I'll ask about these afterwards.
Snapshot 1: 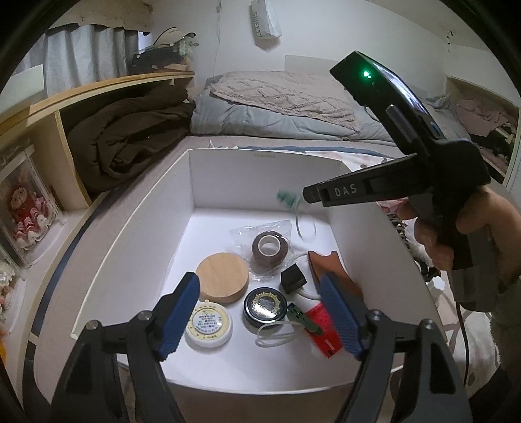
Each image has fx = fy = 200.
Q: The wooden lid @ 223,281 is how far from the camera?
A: 9.2 inches.
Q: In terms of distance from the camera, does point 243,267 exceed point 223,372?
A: Yes.
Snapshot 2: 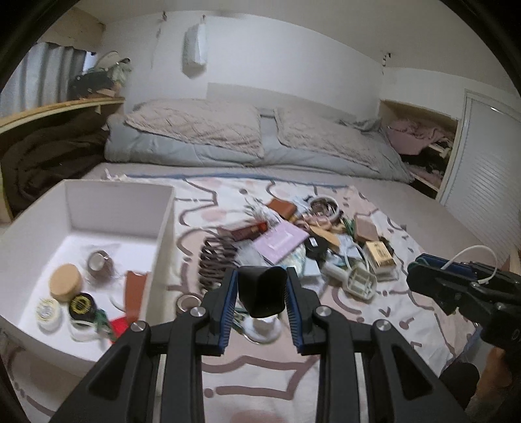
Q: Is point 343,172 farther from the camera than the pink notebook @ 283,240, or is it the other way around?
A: Point 343,172.
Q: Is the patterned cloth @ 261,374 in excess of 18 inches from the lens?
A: No.
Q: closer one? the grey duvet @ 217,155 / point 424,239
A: Point 424,239.
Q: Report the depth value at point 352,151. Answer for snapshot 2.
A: 41.4 inches.
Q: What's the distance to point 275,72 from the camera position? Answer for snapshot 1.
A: 35.5 inches.
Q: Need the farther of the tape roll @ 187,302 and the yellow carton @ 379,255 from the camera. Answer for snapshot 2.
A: The yellow carton.
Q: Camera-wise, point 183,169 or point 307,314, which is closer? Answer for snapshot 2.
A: Point 307,314.
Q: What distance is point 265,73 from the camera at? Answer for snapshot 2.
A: 41.4 inches.
